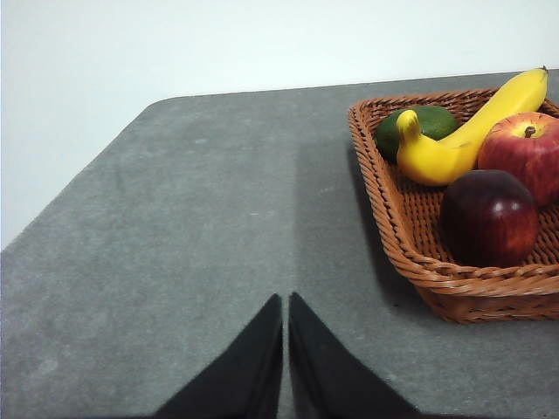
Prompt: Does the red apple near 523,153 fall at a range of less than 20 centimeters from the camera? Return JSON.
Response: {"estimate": false}

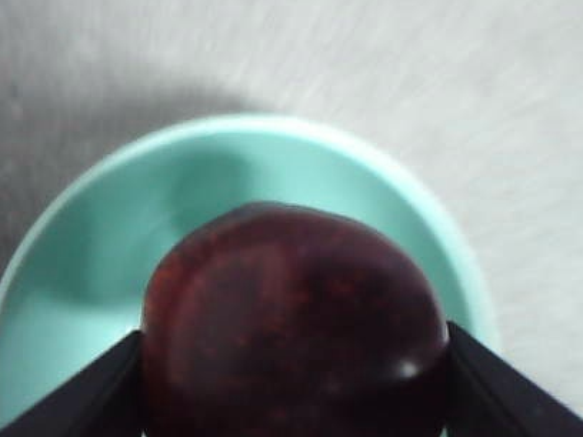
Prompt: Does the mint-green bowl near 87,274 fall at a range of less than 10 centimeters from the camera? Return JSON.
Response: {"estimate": false}

